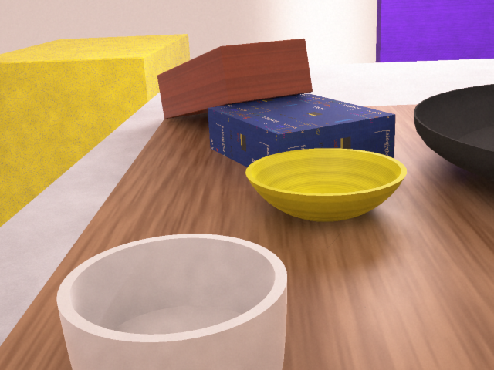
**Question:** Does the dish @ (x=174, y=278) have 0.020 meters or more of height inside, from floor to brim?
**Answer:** yes

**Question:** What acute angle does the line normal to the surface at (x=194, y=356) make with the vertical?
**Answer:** 87 deg

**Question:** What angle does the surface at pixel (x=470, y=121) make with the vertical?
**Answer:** 63 deg

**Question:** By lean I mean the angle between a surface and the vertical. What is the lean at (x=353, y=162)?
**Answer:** 33 deg

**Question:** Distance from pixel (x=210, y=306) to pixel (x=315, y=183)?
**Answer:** 0.145 meters

